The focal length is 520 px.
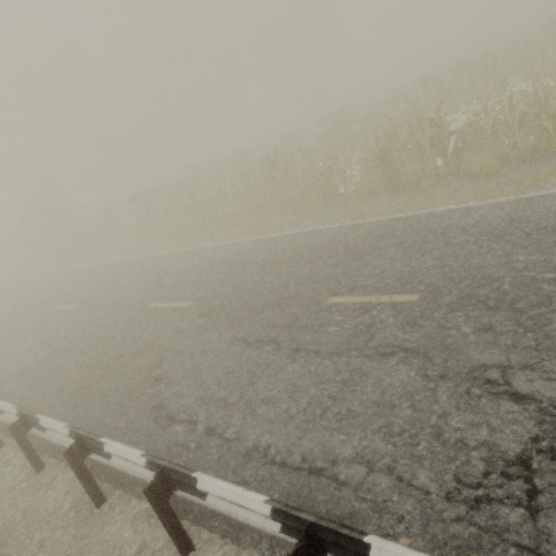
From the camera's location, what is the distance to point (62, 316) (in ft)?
52.6

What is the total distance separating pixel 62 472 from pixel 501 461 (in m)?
6.40

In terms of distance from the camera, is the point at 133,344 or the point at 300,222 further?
the point at 300,222

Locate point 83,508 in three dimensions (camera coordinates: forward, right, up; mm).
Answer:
(7351, -2444, -2840)

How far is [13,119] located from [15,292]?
31.5 metres

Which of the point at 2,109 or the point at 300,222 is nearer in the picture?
the point at 300,222

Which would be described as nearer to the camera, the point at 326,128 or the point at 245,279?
the point at 245,279

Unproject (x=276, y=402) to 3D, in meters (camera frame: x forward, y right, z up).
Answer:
(6.99, 0.00, -1.53)

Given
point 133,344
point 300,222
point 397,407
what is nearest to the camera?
point 397,407

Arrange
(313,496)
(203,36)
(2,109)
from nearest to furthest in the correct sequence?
(313,496), (203,36), (2,109)

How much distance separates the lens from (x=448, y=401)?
5515mm

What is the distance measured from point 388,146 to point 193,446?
10668mm

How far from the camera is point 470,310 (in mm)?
6673

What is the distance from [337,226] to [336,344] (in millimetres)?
5704

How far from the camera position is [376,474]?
5204mm

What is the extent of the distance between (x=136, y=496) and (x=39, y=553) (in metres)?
1.26

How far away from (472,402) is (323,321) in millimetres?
3227

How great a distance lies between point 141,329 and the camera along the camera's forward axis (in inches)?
465

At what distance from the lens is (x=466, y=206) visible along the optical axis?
10.2 metres

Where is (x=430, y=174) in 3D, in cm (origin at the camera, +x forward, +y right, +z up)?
(1379, 422, 290)

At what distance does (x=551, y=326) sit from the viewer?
5.69 m
